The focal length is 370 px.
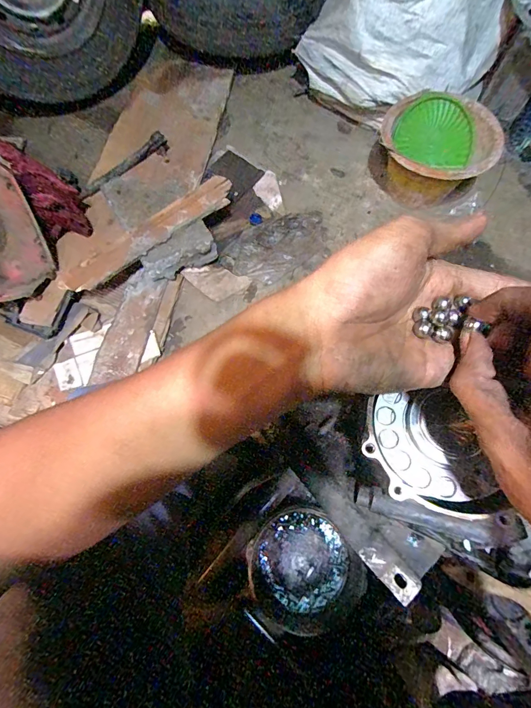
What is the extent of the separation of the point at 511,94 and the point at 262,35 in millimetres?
681

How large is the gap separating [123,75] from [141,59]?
7.1 cm

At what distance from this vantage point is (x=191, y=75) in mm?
1037

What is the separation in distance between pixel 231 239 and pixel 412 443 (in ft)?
2.400

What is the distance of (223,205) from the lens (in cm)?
82.1

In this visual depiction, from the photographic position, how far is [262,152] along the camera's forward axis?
0.993 metres

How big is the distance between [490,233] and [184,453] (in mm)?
1043

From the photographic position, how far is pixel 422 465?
0.261 meters

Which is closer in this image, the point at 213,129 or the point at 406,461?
the point at 406,461

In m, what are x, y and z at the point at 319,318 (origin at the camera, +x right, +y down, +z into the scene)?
(0.027, -0.018, 0.181)

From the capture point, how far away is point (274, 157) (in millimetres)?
988

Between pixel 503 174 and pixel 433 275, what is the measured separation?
1.041 m

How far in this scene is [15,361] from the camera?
75.8cm

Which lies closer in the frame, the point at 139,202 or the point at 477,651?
the point at 477,651

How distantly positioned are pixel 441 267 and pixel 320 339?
9.2cm

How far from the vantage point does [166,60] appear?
1036 mm

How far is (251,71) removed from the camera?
1.048 m

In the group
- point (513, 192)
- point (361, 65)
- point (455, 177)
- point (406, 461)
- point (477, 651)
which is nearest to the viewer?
point (406, 461)

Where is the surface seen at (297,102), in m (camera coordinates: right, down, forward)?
(0.090, -0.714, 1.035)

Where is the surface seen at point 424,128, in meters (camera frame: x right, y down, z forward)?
(0.366, -0.519, 0.841)

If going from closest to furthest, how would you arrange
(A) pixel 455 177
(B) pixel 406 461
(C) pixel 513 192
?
1. (B) pixel 406 461
2. (A) pixel 455 177
3. (C) pixel 513 192

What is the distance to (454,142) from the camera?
854 mm
